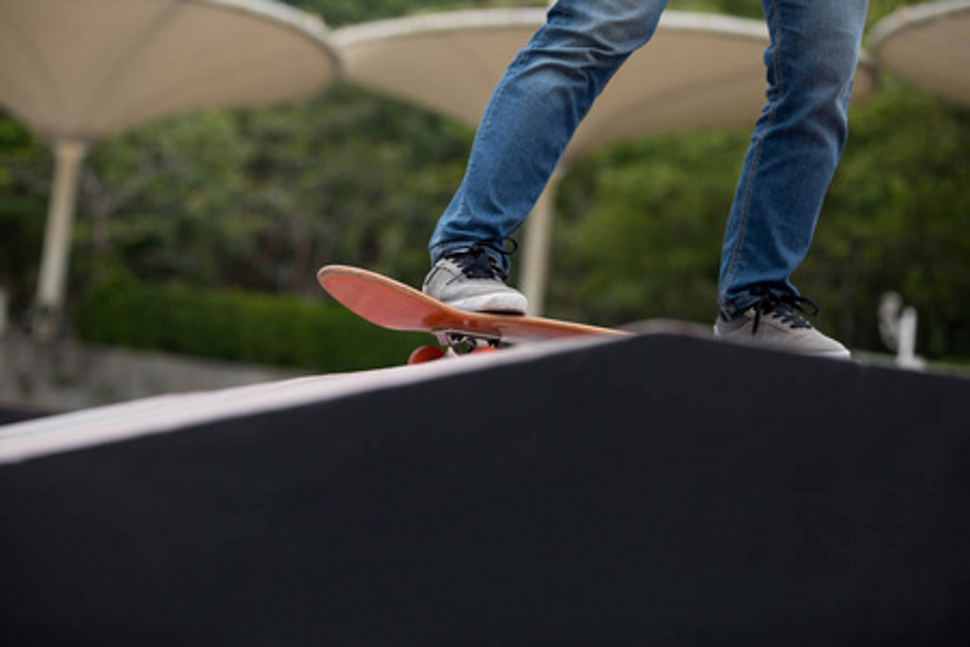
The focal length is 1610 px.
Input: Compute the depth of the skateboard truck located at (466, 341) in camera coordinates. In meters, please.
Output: 3.502
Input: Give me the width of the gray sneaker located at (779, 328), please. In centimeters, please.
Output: 10.8
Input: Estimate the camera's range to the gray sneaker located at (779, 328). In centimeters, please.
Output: 325.4
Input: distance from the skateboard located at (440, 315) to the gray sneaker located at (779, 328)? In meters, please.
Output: 0.689
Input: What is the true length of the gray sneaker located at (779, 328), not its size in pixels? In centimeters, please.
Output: 27.3
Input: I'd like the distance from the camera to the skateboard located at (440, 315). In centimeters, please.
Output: 329.7
